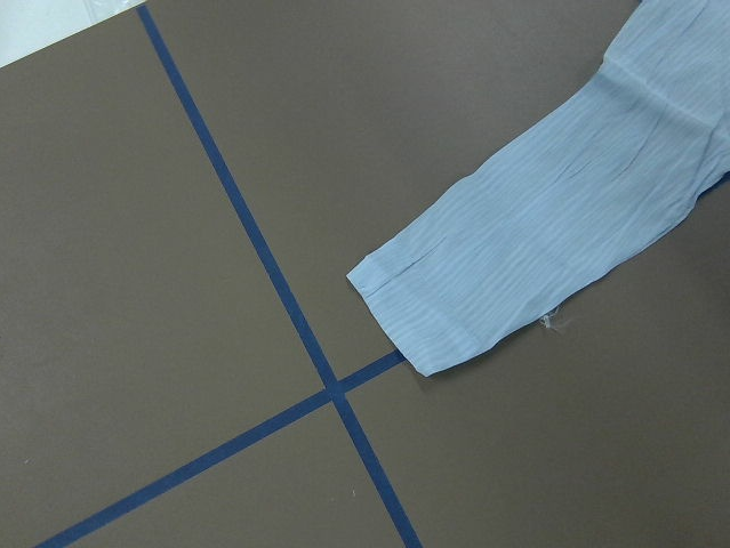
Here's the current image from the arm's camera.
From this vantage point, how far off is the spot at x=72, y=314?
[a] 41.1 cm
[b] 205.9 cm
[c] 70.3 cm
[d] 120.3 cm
[a]
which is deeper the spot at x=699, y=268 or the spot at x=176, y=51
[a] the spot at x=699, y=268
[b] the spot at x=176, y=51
[b]
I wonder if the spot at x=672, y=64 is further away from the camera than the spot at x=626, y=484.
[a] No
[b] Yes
[b]
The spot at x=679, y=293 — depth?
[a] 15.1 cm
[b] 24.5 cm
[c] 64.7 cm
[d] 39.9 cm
[d]
